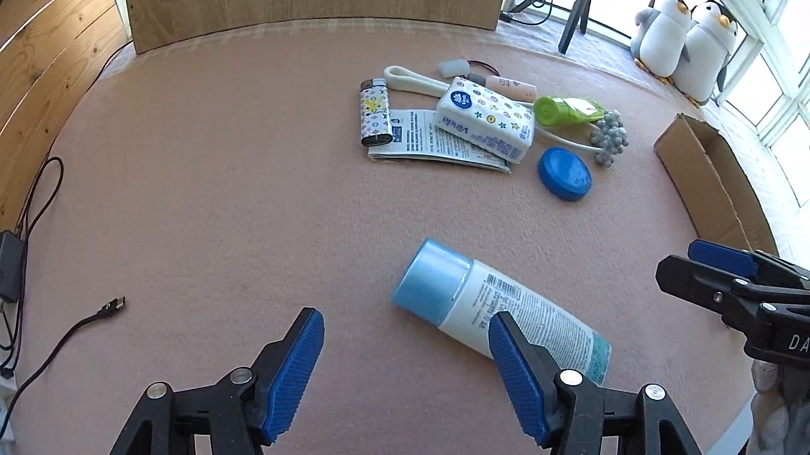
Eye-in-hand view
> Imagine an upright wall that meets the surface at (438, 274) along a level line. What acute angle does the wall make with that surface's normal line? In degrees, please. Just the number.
7
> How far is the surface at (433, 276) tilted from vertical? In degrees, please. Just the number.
79
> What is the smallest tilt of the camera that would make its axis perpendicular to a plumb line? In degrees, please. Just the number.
60
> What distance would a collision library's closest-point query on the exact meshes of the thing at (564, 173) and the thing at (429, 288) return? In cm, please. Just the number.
11
